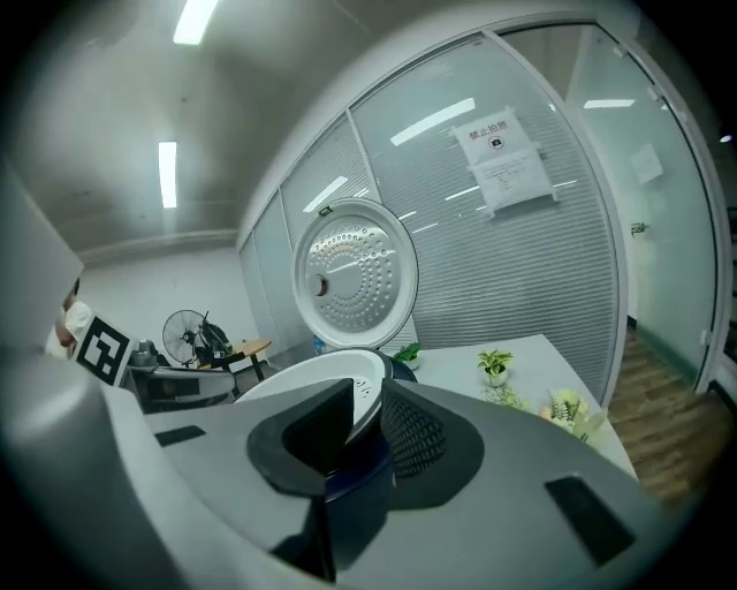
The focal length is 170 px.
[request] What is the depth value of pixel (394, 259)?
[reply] 254mm
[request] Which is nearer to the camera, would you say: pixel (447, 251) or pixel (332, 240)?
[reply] pixel (332, 240)
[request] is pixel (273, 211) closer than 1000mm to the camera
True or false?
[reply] false
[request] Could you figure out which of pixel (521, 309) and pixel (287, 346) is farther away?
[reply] pixel (287, 346)
